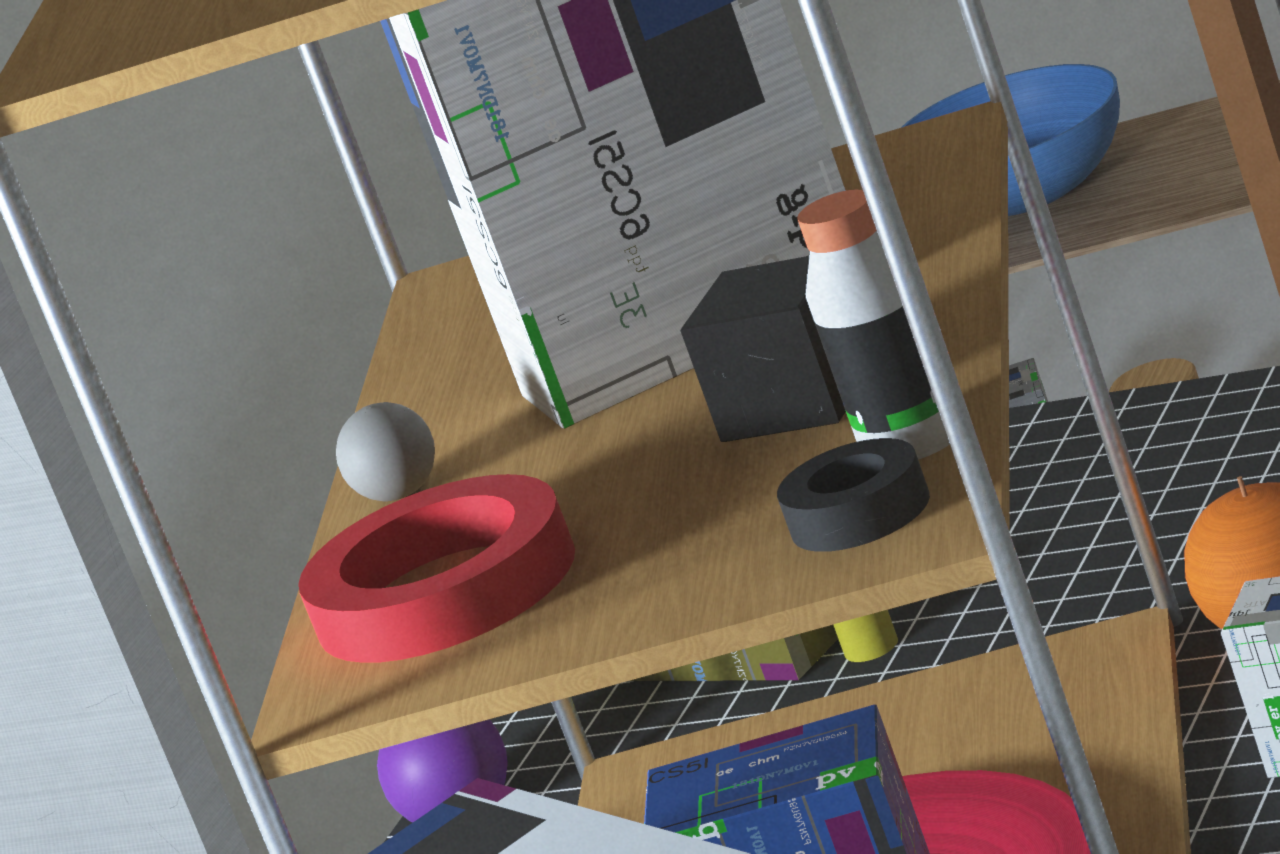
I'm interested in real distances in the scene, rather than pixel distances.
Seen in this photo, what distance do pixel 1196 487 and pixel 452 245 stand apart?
2.83m

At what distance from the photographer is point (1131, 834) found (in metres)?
2.13

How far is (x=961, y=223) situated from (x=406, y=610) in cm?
37.7

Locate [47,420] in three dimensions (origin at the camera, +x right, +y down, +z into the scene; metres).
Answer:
(-0.444, -0.005, 3.487)

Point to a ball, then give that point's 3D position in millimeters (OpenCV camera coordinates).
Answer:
(385, 451), at (-109, 10, 1992)

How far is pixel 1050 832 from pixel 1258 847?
0.10 meters

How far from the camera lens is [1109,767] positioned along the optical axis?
2.19 meters

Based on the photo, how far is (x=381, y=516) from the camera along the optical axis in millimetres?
1940

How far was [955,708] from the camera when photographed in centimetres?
230.2

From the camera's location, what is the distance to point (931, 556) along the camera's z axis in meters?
1.78

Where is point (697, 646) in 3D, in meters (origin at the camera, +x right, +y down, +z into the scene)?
(0.022, 0.084, 1.789)

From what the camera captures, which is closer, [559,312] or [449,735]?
[559,312]

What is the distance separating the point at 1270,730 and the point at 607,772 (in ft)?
1.26

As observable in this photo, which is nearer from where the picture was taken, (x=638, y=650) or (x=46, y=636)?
(x=638, y=650)

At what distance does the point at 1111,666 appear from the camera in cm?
228.6

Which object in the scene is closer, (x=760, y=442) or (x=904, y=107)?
(x=760, y=442)

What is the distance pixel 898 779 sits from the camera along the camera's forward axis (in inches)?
76.42

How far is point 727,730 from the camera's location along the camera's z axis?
2365 millimetres
